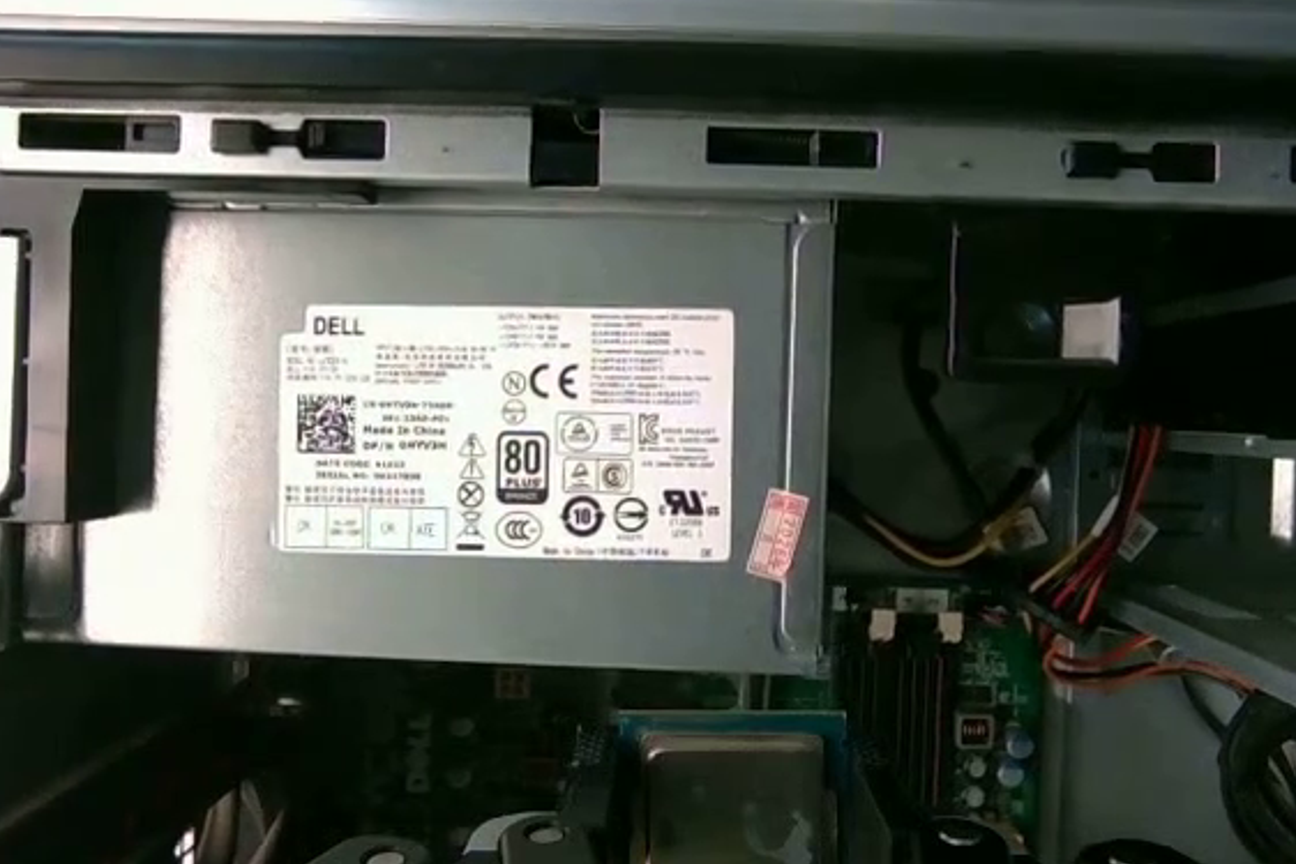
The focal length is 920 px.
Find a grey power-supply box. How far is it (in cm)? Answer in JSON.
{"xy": [471, 427], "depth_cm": 15.5}
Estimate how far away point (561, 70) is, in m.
0.142
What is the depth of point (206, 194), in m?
0.153
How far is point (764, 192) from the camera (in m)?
0.146
